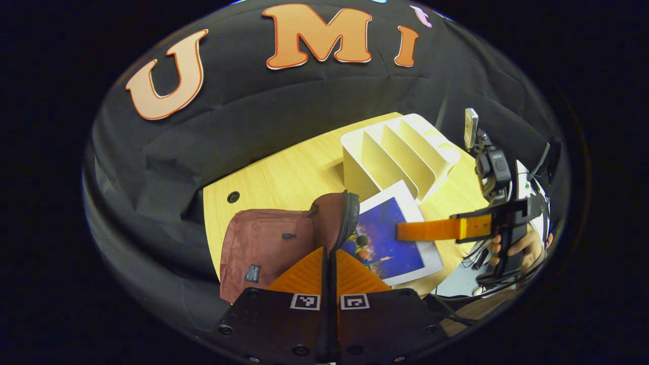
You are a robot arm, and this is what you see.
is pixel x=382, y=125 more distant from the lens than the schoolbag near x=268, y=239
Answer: yep
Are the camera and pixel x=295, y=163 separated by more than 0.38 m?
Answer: yep
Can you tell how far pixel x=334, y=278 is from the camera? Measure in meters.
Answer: 0.093
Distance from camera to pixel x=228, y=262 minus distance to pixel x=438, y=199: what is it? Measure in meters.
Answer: -0.174
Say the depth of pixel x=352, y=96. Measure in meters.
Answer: 0.559
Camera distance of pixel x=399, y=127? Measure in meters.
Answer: 0.481
